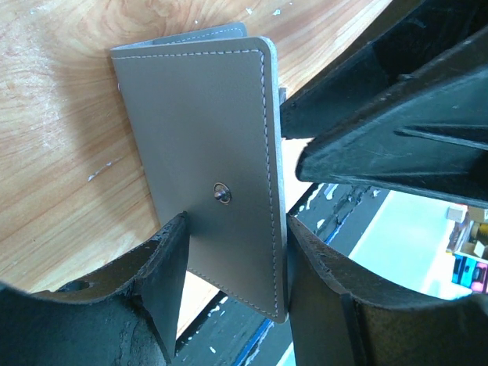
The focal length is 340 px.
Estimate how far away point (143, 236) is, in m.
0.172
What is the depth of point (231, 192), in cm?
12.4
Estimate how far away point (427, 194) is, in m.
0.127
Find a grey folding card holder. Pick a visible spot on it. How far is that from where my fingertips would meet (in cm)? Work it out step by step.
Where the fingertips would meet: pixel (236, 221), depth ≈ 14.9 cm
Grey folding card holder: pixel (197, 77), depth ≈ 11.0 cm
Forward = object depth - fingertip depth = 11.0 - 14.9 = -3.9 cm
Right of the fingertips ≈ -1.2 cm
Down from the fingertips ≈ -5.1 cm
Total distance = √(forward² + right² + down²) = √((-3.9)² + (-1.2)² + (-5.1)²) = 6.5 cm
